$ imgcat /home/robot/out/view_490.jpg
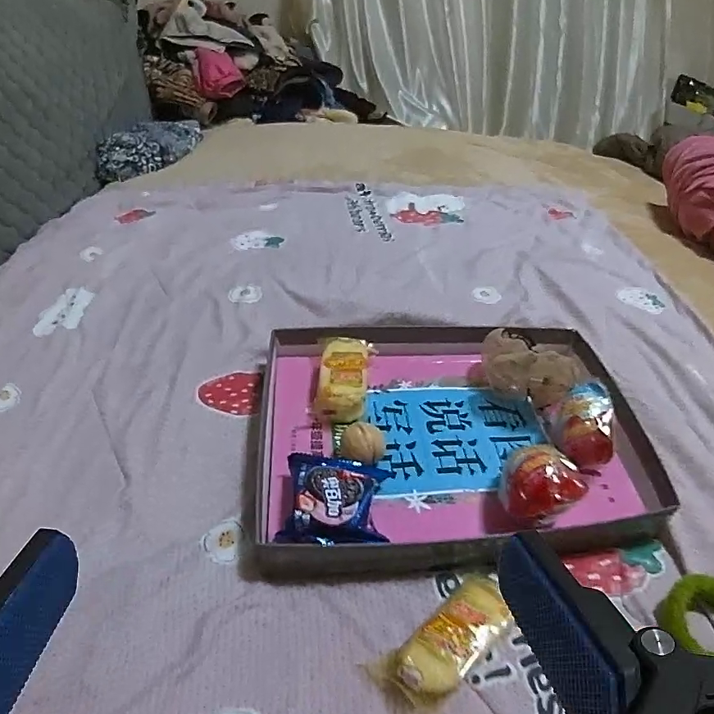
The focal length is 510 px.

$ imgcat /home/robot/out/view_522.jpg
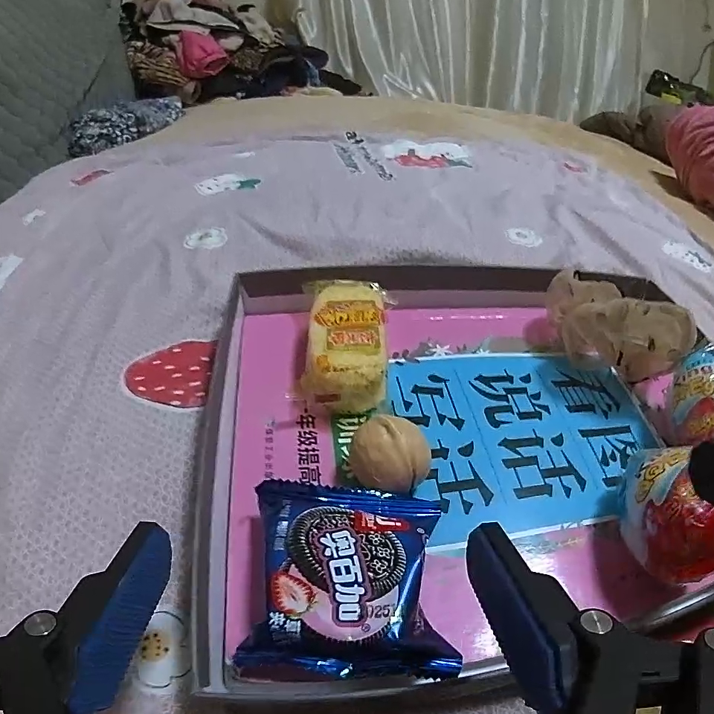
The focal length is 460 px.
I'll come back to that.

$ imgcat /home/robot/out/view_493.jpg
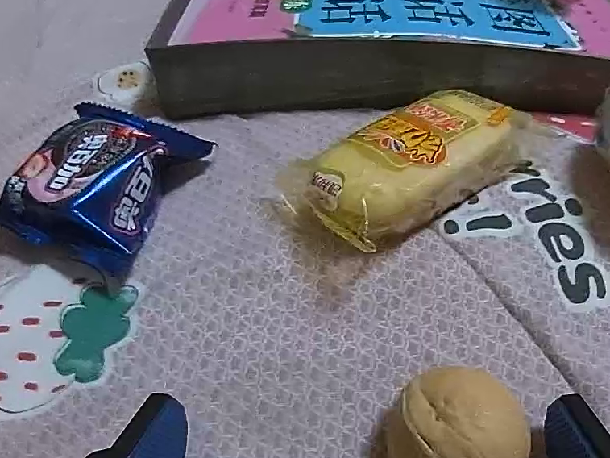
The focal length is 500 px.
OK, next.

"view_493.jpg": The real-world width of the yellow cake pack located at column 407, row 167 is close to 4.0 centimetres.
